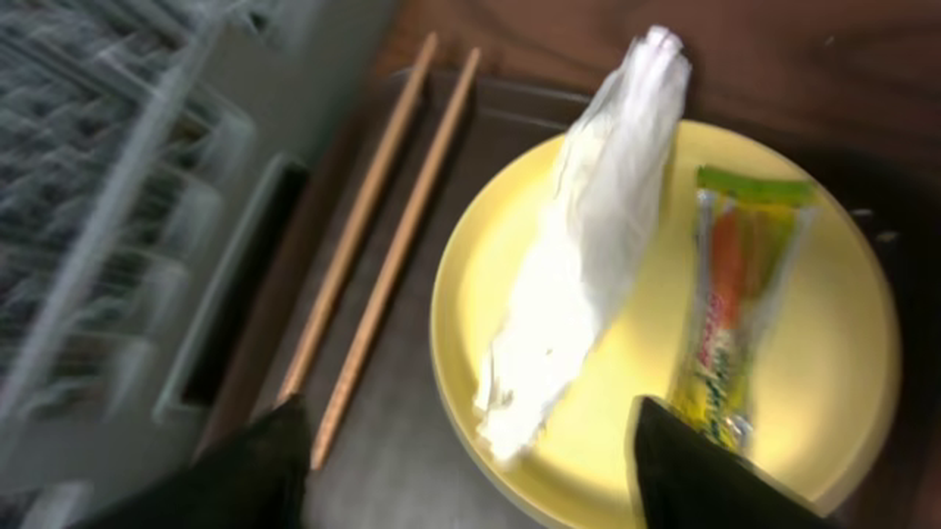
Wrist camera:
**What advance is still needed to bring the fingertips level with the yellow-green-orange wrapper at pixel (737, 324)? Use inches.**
3.9 in.

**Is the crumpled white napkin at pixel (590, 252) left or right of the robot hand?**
Right.

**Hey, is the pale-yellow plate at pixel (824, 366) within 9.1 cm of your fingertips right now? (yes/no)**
No.

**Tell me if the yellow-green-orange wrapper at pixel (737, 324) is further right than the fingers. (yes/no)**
Yes.

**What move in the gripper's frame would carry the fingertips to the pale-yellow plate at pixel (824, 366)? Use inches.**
5.6 in right, 1.8 in down, 3.3 in forward.

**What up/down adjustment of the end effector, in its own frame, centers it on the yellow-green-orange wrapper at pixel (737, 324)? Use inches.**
1.4 in down.

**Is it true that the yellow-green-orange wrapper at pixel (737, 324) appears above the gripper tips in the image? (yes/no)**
Yes.

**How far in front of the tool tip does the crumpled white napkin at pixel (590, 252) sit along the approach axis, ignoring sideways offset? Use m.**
0.127 m.

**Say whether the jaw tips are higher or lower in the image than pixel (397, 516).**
Higher.

